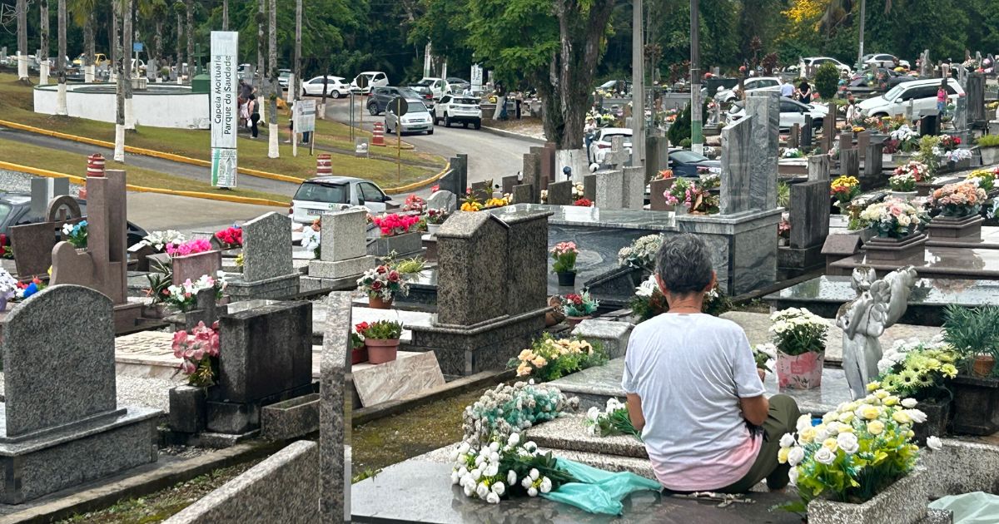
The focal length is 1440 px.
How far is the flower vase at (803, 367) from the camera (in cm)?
1025.8
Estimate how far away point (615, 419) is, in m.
8.969
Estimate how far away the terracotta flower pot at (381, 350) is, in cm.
1286.7
